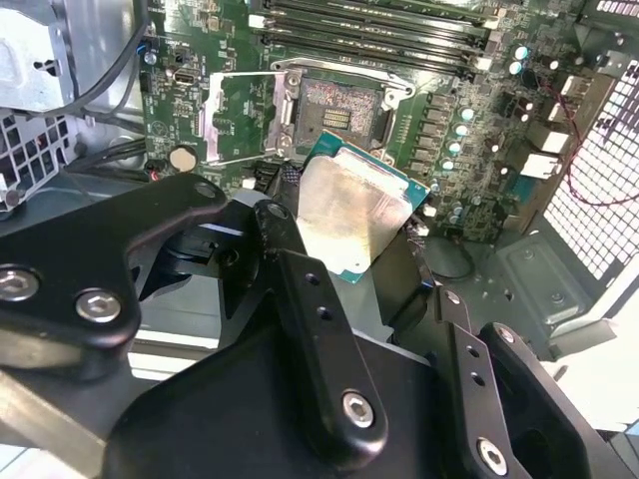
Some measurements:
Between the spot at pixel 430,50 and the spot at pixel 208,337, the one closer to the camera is the spot at pixel 208,337.
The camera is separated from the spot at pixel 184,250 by 102 mm.
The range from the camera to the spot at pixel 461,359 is 87 mm.
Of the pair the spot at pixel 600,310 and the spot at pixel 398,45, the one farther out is the spot at pixel 398,45.
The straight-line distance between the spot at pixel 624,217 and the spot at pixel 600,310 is 55 mm.
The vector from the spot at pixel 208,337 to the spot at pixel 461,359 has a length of 161 mm.
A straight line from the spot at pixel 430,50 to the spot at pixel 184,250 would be 234 mm long.
